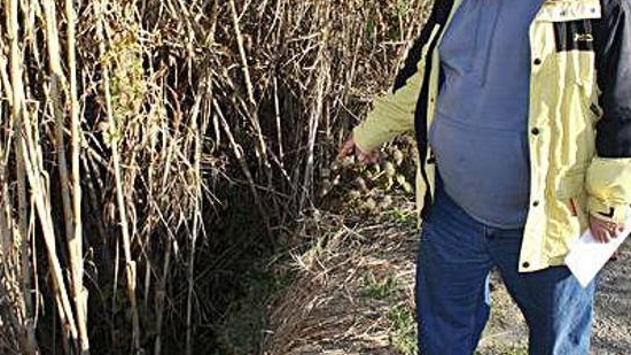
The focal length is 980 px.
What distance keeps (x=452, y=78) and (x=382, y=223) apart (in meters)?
1.61

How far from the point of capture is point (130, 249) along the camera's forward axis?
3392 mm

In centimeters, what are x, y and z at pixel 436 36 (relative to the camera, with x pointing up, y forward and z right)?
(39, 271, 34)

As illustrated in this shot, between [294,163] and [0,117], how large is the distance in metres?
1.65

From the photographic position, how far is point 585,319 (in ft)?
9.01

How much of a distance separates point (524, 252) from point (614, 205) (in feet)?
0.84

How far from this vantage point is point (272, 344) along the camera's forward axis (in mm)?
3547

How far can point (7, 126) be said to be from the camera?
2.86 m

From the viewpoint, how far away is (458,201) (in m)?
2.72

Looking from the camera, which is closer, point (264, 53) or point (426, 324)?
point (426, 324)

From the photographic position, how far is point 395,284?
380 cm

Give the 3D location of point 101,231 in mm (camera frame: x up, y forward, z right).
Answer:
(-194, 3505, -768)

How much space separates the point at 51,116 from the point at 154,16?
645mm

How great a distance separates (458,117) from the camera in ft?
8.50

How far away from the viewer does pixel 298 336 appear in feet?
11.6

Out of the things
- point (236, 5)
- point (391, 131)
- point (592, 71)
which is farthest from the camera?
point (236, 5)

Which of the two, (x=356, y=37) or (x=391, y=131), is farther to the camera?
(x=356, y=37)

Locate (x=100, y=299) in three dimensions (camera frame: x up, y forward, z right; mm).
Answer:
(-441, 3549, -780)

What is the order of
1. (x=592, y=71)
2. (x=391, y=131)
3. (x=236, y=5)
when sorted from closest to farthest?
(x=592, y=71) → (x=391, y=131) → (x=236, y=5)

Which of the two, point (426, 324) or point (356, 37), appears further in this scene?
point (356, 37)

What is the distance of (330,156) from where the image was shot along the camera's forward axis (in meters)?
4.30

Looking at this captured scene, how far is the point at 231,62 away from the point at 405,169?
108 centimetres

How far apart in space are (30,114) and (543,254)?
1499mm
